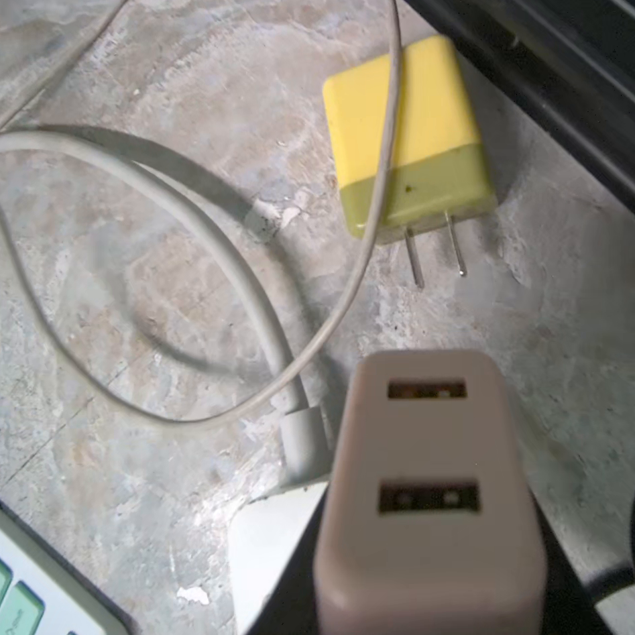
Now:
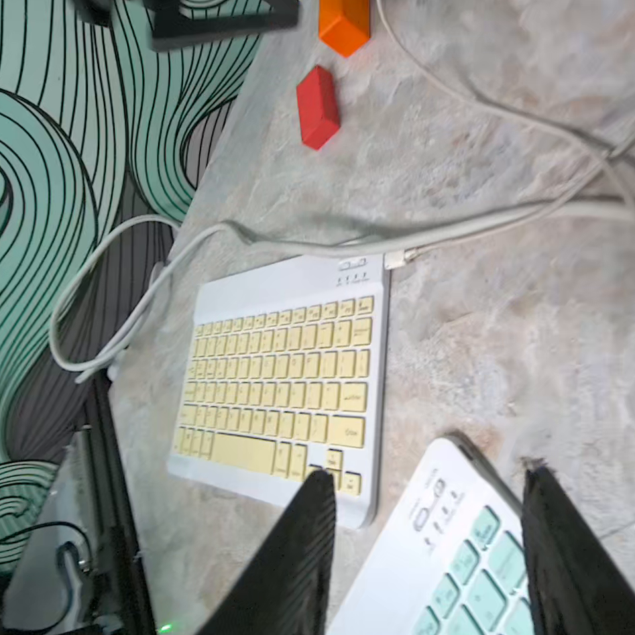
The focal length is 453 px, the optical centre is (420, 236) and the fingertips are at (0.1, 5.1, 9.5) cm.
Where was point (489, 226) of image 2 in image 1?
out of view
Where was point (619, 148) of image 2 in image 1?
[58, 76]
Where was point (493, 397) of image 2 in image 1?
out of view
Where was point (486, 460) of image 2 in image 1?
out of view
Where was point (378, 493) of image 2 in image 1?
out of view
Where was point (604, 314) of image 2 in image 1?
[37, 247]
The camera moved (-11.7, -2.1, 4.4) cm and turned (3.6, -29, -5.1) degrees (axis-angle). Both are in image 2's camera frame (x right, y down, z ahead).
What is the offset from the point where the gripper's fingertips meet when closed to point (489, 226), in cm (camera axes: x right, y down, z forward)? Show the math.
In image 1: out of view, so can't triangulate
Estimated depth ≈ 22.1 cm
Right of the camera = (x - centre x) · depth / focal length = (489 - 420) · 22.1 / 453 = 3.4 cm
Down from the camera = (y - centre y) · depth / focal length = (226 - 236) · 22.1 / 453 = -0.5 cm
Offset = (right, down, depth) - fingertips = (3.4, -0.5, 22.1) - (0.1, 5.1, 9.5) = (3.3, -5.6, 12.6) cm
Between the fingers? no
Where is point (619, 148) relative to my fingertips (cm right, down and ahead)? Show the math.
In image 1: (58, 76)
Lens distortion: small
Without the rotation = (58, 76) rotated by (-3.6, 29, 5.1) degrees = (356, 121)
Disparity in x = 356 - 619 = -263 px
Pixels from centre = 356 - 420 = -64 px
Depth = (focal length · move right - pixels from centre · move ahead) / disparity = (453 · (-11.7) - (-64) · 4.4) / (-263) = (-5300.1 - (-281.6)) / (-263) = -5018.5 / (-263) = 19.1 cm
Right of the camera ≈ 8.4 cm
Down from the camera ≈ -3.5 cm
Offset = (right, down, depth) - fingertips = (8.4, -3.5, 19.1) - (0.1, 5.1, 9.5) = (8.3, -8.6, 9.6) cm
Between the fingers? no
